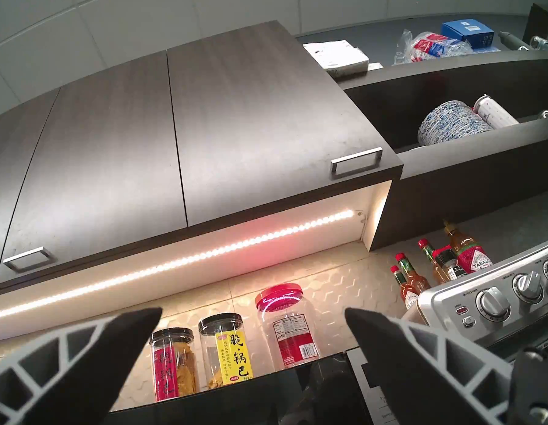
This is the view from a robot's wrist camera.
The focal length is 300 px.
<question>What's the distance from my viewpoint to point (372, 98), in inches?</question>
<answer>36.1 in.</answer>
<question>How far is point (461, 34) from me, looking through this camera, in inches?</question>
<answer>42.0 in.</answer>
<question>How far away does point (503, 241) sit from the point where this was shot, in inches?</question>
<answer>34.1 in.</answer>
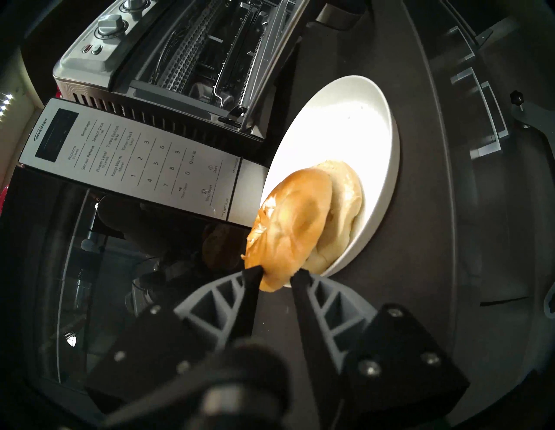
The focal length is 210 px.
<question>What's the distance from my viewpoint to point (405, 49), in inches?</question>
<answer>5.2 in.</answer>
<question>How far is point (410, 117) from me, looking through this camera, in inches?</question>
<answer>4.7 in.</answer>
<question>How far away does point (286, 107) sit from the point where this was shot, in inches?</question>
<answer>13.4 in.</answer>
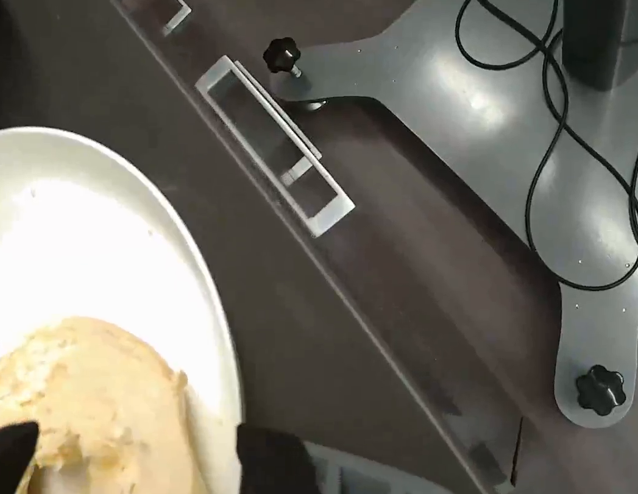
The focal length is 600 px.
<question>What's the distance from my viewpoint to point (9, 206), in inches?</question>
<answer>7.2 in.</answer>
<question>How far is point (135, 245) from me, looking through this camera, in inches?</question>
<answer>6.4 in.</answer>
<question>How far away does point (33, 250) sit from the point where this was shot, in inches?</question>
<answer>7.0 in.</answer>
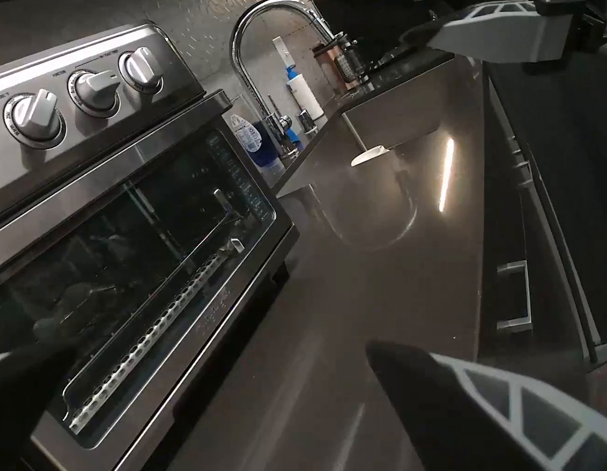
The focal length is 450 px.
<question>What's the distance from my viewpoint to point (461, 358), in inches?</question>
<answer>12.6 in.</answer>
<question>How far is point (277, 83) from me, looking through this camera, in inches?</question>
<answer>54.0 in.</answer>
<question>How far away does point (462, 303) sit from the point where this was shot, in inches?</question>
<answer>14.5 in.</answer>
